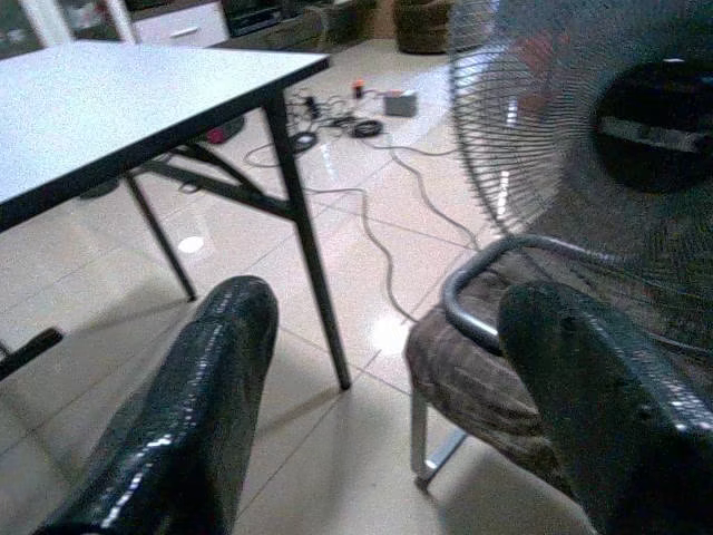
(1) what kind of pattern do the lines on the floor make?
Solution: a grid of large square tiles
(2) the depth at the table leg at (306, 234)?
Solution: The range from the camera to the table leg at (306, 234) is 785 mm.
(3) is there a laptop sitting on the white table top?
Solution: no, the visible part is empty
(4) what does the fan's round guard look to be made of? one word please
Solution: metal
